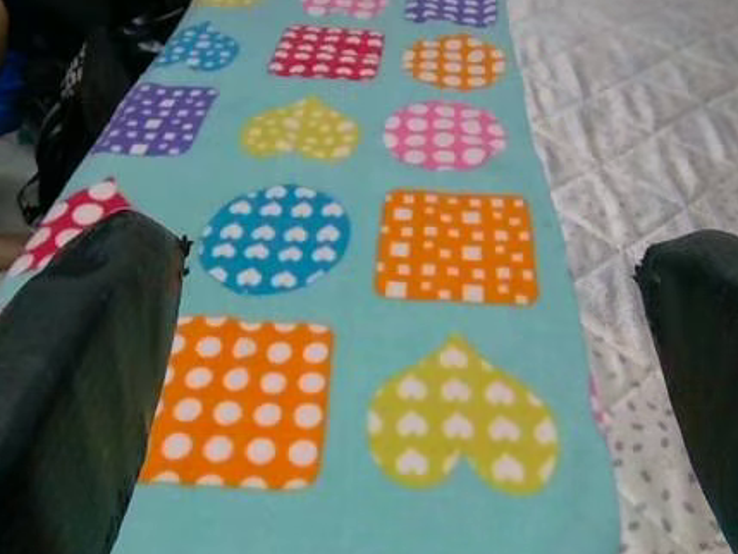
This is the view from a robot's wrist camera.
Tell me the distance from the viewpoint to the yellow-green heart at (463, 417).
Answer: It's about 19.6 in away.
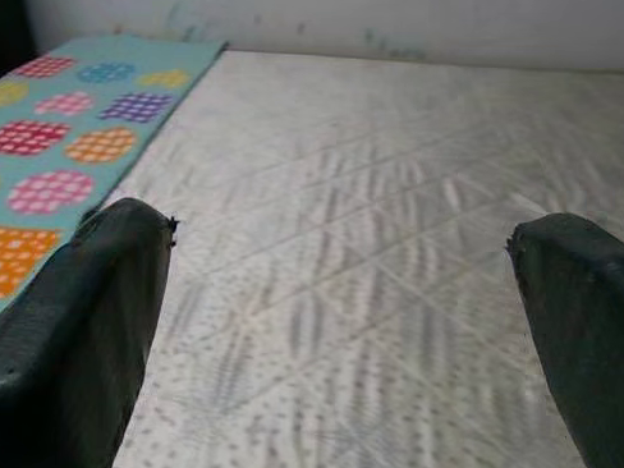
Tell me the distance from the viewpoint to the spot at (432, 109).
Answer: It's about 44.8 in away.
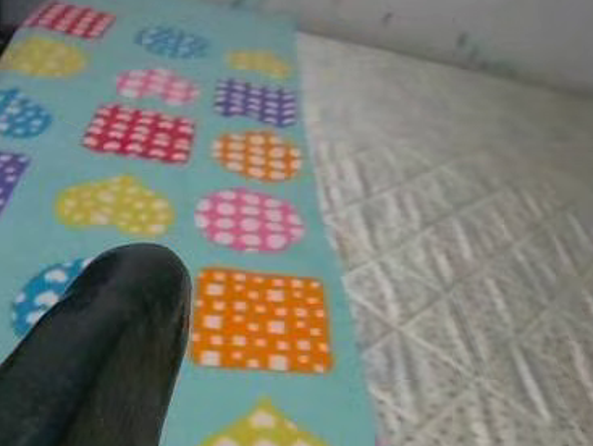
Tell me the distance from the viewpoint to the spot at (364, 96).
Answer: It's about 48.3 in away.
